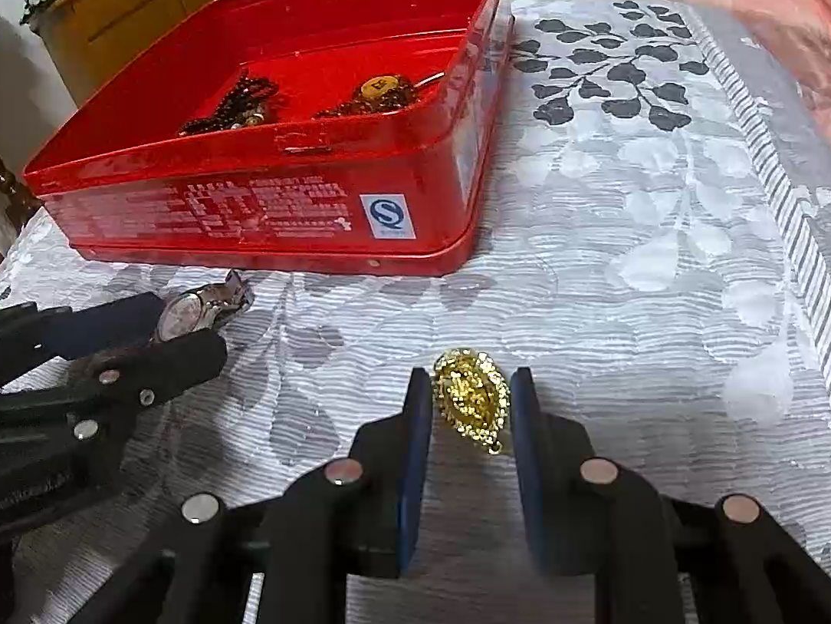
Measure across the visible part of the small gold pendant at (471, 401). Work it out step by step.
Actual size: about 2.5 cm
Opposite edges: (471, 348), (471, 439)
Size in the image = 439 - 348 = 91 px
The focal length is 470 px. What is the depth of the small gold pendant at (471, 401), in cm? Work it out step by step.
Distance = focal length * actual size / size in the image = 470 * 2.5 / 91 = 12.9 cm
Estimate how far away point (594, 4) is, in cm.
32.5
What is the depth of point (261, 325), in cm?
16.3
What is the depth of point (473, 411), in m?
0.121
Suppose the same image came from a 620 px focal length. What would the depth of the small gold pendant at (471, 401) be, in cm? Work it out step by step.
Distance = focal length * actual size / size in the image = 620 * 2.5 / 91 = 17.0 cm
